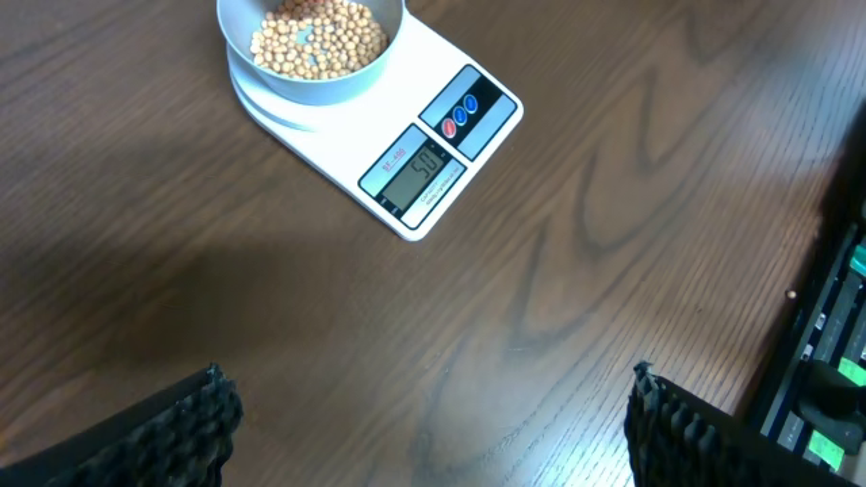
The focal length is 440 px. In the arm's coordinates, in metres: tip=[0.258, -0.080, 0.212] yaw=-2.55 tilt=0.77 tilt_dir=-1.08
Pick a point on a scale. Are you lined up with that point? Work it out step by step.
Scale: pixel (447, 81)
Going straight down, the gripper lands at: (403, 389)
Offset right in the picture ≈ 0.027 m
Offset up in the picture ≈ 0.236 m
Picture right, in the arm's axes = (cos(yaw), sin(yaw)) = (cos(-2.55), sin(-2.55)) = (-0.830, -0.558)
Picture up, in the arm's axes = (-sin(yaw), cos(yaw)) = (0.558, -0.830)
Move = offset right × picture right + offset up × picture up = 0.027 × (-0.830, -0.558) + 0.236 × (0.558, -0.830) = (0.109, -0.211) m
Goal = tip + move = (0.258, -0.080) + (0.109, -0.211) = (0.367, -0.291) m
Length of the move = √(0.109² + (-0.211)²) = 0.237 m
Lined up (within 0.02 m)? 0.237 ≥ 0.02, so no
